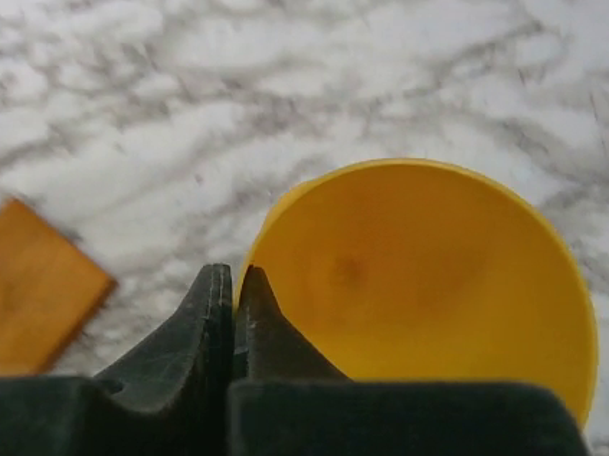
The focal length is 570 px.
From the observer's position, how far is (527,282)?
0.545 ft

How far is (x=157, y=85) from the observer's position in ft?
1.59

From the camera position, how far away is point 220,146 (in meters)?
0.46

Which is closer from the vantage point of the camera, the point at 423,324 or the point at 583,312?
the point at 583,312

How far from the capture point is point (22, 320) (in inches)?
15.74

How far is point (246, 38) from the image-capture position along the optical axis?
0.49 meters

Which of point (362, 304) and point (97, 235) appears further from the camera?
point (97, 235)

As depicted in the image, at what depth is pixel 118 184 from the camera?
17.83 inches

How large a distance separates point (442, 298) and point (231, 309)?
93mm

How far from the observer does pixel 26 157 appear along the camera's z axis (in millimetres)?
472

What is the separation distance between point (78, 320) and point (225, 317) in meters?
0.33

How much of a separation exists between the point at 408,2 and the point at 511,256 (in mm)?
379

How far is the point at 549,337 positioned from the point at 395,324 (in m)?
0.05

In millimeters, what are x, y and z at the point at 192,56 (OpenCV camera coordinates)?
(-100, -152, 491)

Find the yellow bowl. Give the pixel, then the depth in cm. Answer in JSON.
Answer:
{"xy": [429, 275], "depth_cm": 18.4}

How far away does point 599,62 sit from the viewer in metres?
0.45

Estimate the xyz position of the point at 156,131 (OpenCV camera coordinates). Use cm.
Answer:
(-12.6, -8.2, 46.7)
